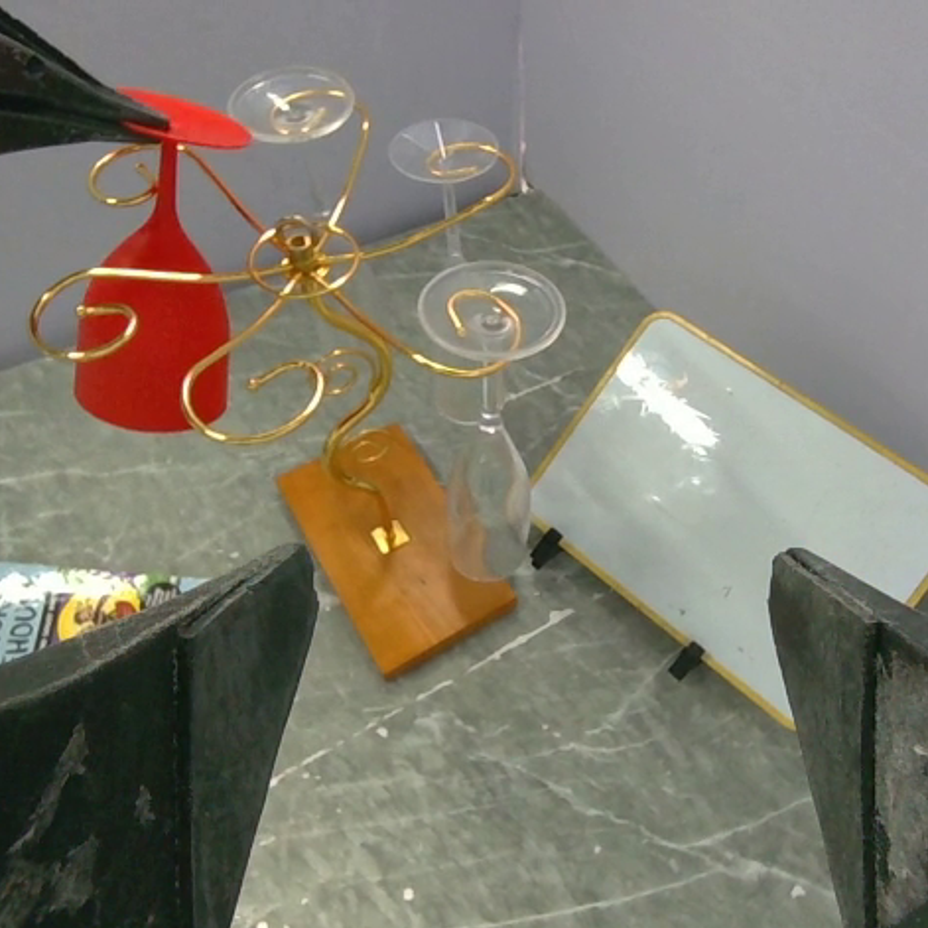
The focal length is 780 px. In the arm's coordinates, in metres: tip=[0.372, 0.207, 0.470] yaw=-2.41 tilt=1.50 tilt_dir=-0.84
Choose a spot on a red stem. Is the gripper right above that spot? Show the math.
Red stem: at (166, 182)
Spot straight below the gripper: (530, 884)
Gap right in the picture ≈ -0.202 m
Gap up in the picture ≈ 0.279 m
Picture right, in the arm's axes = (cos(yaw), sin(yaw)) = (cos(-2.41), sin(-2.41)) = (-0.744, -0.668)
Picture up, in the arm's axes = (-sin(yaw), cos(yaw)) = (0.668, -0.744)
Move = gap right × picture right + gap up × picture up = -0.202 × (-0.744, -0.668) + 0.279 × (0.668, -0.744) = (0.337, -0.073) m
Goal = tip + move = (0.372, 0.207) + (0.337, -0.073) = (0.709, 0.134) m
Distance to move = √(0.337² + (-0.073)²) = 0.345 m
Lined up (within 0.02 m)? 0.345 ≥ 0.02, so no
